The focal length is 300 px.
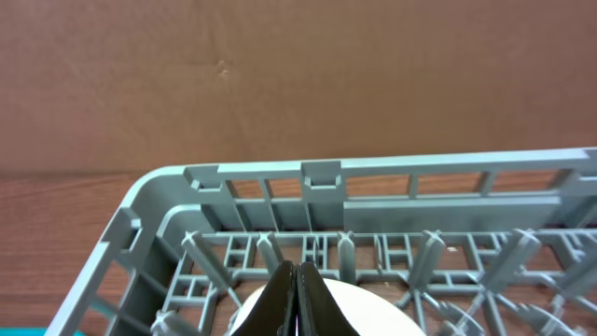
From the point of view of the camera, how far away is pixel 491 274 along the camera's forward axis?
20.9 centimetres

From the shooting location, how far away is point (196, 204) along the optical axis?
0.26m

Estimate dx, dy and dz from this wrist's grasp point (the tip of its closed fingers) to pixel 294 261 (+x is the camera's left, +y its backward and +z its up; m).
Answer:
(0.001, -0.176, -0.050)

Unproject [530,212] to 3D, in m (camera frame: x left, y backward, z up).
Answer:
(-0.178, -0.227, -0.035)

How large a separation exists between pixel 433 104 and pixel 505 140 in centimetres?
9.4

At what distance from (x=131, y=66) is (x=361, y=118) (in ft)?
0.76

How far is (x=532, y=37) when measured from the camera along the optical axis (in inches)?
9.42

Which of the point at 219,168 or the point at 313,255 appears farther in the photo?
the point at 313,255

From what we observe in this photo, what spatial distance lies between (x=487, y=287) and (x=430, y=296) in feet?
0.13

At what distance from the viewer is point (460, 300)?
22.5cm

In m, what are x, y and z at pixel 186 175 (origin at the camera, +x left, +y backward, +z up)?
(0.088, -0.242, -0.007)

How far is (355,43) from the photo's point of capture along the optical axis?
254 mm

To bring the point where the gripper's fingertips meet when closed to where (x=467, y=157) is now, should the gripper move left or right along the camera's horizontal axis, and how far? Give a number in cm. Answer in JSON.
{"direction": "right", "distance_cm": 11.8}

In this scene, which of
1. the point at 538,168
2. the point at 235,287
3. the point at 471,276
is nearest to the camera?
the point at 538,168

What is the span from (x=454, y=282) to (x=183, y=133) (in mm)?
304

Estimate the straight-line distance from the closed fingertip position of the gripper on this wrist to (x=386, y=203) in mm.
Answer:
160

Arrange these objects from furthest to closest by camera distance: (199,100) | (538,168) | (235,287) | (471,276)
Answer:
(199,100) → (235,287) → (471,276) → (538,168)

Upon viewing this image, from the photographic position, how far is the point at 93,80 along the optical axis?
30.2 cm

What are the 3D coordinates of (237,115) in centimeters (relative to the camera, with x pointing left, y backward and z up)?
(6.1, -32.0, 5.4)

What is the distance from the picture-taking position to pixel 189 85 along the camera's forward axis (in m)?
0.30

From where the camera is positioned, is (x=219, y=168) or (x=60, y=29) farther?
(x=60, y=29)

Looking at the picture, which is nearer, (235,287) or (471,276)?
(471,276)

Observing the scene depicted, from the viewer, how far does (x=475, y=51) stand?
0.25m

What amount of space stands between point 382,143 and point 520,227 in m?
0.14

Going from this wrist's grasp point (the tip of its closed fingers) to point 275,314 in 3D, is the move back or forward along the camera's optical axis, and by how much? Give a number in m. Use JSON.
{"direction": "back", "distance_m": 0.034}

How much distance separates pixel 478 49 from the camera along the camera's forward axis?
0.25 m

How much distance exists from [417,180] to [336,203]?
0.07m
